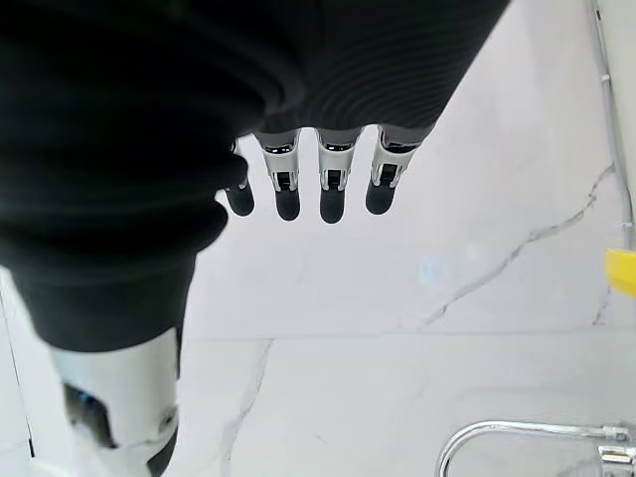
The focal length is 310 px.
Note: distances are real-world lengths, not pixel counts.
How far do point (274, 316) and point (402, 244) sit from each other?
11.37 inches

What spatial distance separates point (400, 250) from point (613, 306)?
32.9 cm

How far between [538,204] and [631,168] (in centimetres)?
12.3

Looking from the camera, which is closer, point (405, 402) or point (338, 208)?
point (338, 208)

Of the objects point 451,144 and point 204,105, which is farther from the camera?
point 451,144

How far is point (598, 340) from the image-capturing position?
0.495m

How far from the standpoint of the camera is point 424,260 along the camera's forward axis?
0.596 meters

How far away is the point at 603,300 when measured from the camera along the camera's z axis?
1.601 ft

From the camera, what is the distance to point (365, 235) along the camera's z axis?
1.962ft

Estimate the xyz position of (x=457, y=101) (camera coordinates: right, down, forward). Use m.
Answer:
(0.271, -0.269, 0.549)

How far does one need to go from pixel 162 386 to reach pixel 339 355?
582 mm

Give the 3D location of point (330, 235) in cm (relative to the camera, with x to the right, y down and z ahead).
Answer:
(5.4, -4.0, 61.1)

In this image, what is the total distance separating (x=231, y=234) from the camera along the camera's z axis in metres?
0.663

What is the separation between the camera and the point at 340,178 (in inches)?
6.38

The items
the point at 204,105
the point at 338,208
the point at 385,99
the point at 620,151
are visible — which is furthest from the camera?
the point at 620,151

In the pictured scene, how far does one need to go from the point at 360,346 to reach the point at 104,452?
0.558 metres

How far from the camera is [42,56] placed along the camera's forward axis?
42mm

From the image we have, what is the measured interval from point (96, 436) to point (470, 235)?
606 mm

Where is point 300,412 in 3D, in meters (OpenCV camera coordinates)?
(-0.004, 0.310, 0.619)

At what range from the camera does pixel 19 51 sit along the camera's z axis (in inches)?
1.58

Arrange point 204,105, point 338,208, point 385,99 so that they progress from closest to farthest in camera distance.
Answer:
point 204,105, point 385,99, point 338,208

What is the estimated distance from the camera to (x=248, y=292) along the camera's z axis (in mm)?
651
